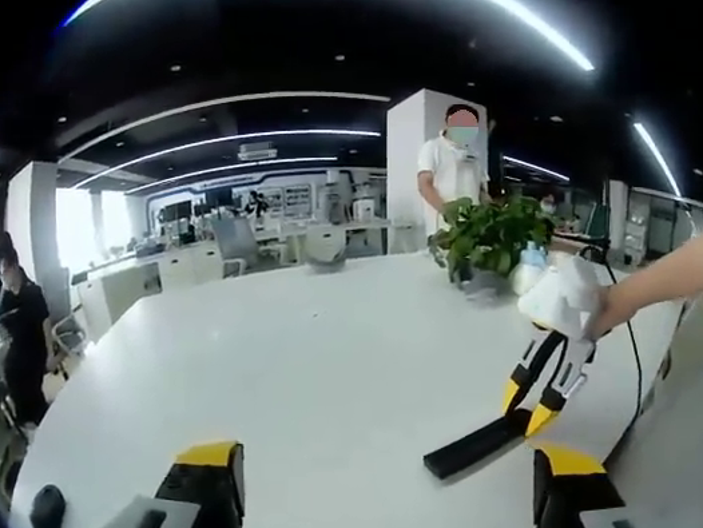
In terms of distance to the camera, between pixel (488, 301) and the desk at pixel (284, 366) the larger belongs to pixel (488, 301).
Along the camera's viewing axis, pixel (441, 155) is 1691mm out.
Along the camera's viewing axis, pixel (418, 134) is 2879mm out.
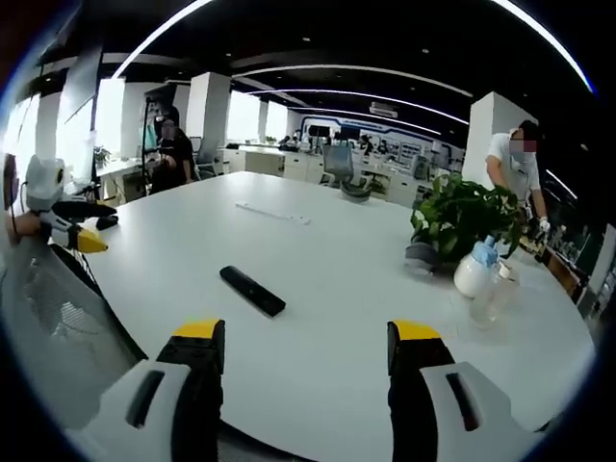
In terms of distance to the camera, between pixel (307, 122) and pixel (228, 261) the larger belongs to pixel (307, 122).
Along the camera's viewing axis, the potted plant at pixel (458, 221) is 405mm out.
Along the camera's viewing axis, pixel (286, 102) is 5220mm out.
